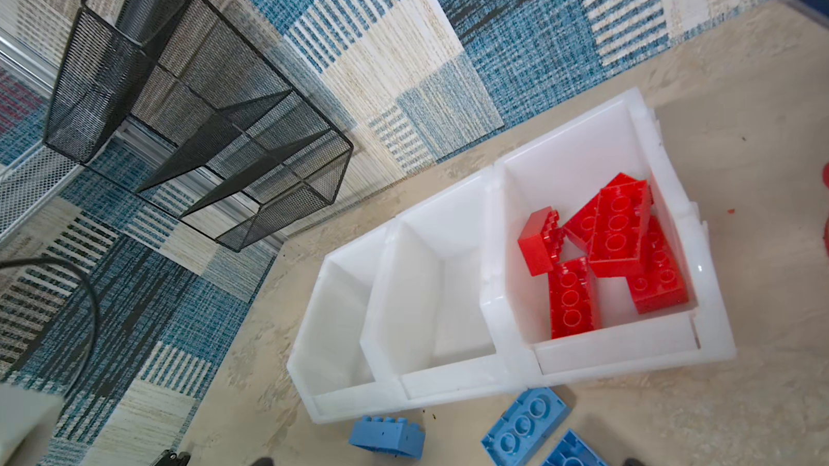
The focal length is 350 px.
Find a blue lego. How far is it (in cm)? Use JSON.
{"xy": [538, 411], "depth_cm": 25.4}
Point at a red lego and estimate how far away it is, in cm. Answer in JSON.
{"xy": [541, 239], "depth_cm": 26.6}
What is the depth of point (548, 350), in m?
0.230
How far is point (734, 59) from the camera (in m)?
0.315
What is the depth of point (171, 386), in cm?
67.6
